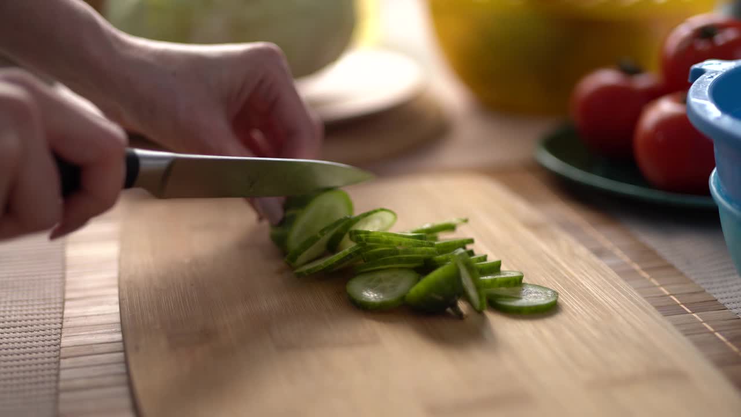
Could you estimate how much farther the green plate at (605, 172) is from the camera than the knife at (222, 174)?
7.7 in
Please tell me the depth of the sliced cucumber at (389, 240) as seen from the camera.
25.3 in
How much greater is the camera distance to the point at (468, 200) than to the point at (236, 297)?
5.3 in
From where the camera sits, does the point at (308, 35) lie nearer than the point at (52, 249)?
nope
